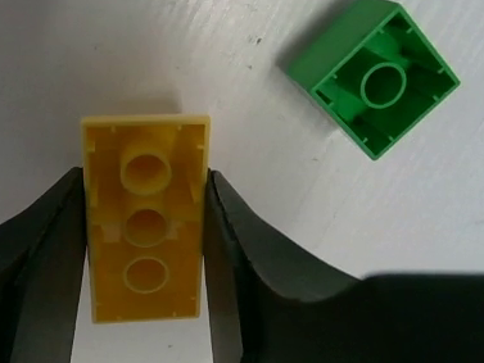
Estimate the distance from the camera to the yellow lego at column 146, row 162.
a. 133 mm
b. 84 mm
a. 133 mm
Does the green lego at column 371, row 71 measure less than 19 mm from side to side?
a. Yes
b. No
b. No
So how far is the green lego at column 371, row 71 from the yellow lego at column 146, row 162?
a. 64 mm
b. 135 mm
a. 64 mm
